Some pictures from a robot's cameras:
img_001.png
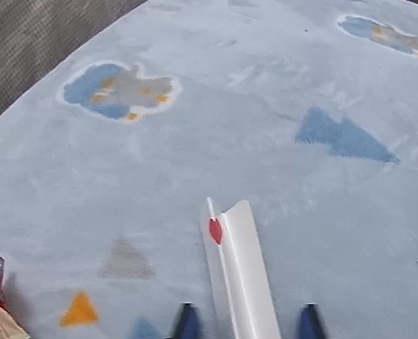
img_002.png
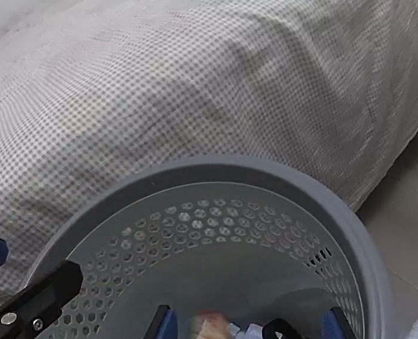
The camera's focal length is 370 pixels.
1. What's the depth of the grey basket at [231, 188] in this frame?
11 in
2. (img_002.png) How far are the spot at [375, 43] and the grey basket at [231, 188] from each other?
14 in
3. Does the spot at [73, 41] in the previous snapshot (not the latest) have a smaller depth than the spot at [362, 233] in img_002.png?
No
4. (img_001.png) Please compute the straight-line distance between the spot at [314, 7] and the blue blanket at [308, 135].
7 in
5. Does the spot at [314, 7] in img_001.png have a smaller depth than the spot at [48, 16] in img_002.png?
Yes
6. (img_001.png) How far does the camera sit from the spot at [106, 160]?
7 in
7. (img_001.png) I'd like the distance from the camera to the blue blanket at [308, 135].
7 in
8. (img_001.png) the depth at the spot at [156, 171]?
7 in
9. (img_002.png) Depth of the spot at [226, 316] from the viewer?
16 in
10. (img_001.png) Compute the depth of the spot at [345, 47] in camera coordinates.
10 in
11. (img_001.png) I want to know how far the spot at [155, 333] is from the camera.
5 in
